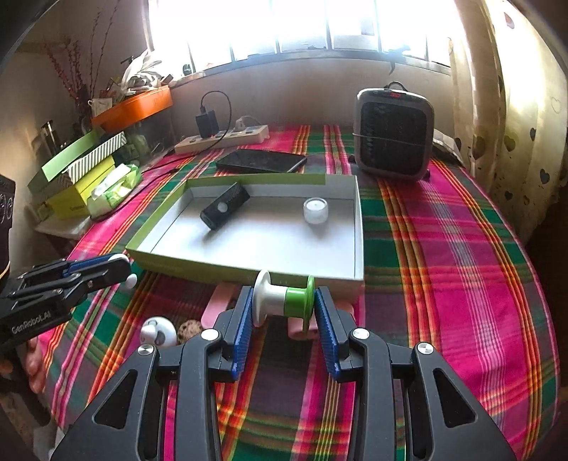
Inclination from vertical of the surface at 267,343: 90°
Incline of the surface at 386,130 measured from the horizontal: 83°
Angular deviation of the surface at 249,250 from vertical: 89°
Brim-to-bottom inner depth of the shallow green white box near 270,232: 3.5 cm
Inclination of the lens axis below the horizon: 42°
